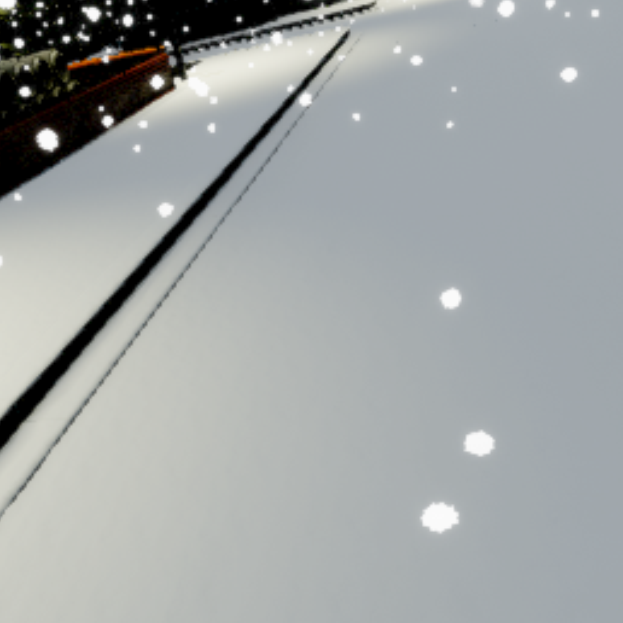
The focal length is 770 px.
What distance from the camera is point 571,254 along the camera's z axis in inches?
277

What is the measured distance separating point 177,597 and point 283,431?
1.59 m

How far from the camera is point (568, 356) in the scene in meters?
5.42

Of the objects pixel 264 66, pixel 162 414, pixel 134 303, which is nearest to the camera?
pixel 162 414

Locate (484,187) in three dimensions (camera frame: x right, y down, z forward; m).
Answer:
(1.96, -1.36, 9.38)

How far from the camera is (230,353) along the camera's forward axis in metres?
6.54

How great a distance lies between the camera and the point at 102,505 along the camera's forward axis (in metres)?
4.79

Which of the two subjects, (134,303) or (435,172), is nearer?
(134,303)

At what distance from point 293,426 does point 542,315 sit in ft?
7.16

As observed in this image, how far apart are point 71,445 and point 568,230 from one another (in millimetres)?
4927

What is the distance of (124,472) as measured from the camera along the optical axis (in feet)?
16.8

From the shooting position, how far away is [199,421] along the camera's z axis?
556cm

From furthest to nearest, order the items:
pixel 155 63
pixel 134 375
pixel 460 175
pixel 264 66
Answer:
pixel 264 66 → pixel 155 63 → pixel 460 175 → pixel 134 375

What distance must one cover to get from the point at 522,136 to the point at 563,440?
736 centimetres

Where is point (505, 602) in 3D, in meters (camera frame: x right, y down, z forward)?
(0.89, 1.35, 3.47)

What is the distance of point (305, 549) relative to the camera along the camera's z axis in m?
4.06

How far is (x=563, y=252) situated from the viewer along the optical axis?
7.11 m

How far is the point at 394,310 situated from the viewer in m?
6.69

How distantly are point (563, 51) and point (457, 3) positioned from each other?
14782mm

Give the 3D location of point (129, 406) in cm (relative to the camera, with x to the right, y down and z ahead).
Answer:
(-146, 78, 601)

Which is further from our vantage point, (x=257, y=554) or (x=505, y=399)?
(x=505, y=399)

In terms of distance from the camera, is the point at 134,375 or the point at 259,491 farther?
the point at 134,375

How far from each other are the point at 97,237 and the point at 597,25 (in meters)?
13.3
